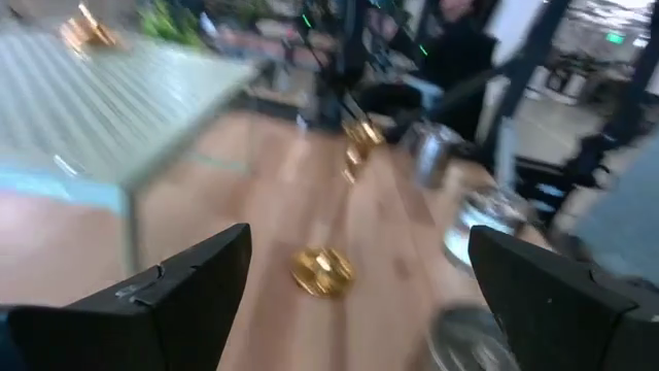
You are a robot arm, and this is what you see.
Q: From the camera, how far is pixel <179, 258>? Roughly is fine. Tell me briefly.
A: From the lens, pixel <179, 258> is about 3 in away.
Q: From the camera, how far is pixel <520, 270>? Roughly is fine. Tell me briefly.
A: From the lens, pixel <520, 270> is about 3 in away.
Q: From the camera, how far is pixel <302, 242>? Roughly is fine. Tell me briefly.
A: From the lens, pixel <302, 242> is about 15 in away.
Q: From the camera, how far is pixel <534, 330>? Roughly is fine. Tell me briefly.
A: From the lens, pixel <534, 330> is about 3 in away.
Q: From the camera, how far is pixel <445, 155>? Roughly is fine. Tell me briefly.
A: From the lens, pixel <445, 155> is about 22 in away.
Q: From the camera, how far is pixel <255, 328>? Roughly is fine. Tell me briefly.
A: From the lens, pixel <255, 328> is about 11 in away.
